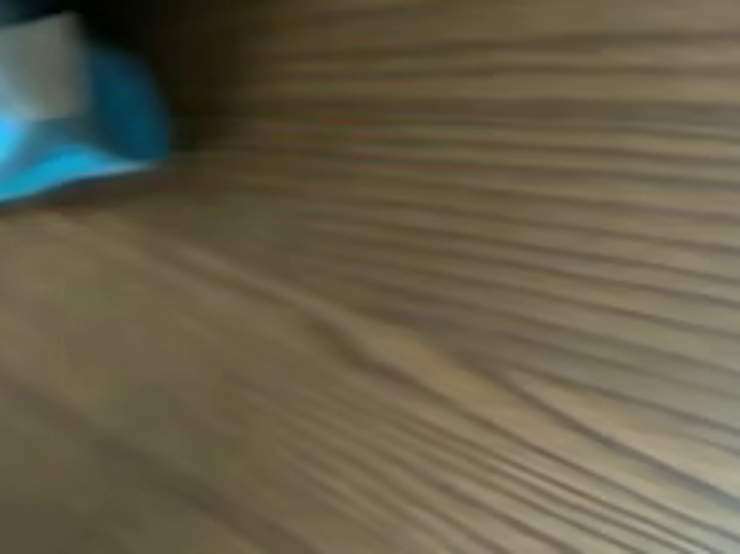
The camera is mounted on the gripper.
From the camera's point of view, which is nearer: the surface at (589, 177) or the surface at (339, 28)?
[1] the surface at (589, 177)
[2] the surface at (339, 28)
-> [1] the surface at (589, 177)
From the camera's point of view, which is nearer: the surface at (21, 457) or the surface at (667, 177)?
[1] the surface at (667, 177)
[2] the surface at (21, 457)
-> [1] the surface at (667, 177)
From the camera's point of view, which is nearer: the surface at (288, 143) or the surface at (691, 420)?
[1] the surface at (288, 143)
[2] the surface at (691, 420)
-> [2] the surface at (691, 420)
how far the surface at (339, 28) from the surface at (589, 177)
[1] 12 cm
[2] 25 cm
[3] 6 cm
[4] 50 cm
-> [1] 12 cm
